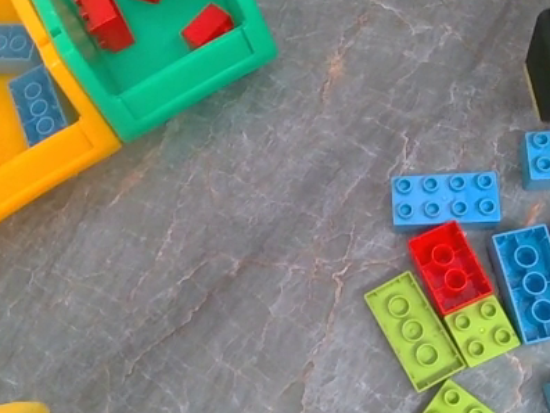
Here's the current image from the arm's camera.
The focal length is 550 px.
(1) Is the small lime square narrower than 60 millimeters or not?
Solution: yes
(2) Does the small lime square have to shift right or left so it's in the horizontal middle of the photo?
Solution: left
(3) Identify the direction, left or right, in which the long blue brick at pixel (538,282) must move to be horizontally centred in the picture.
Solution: left
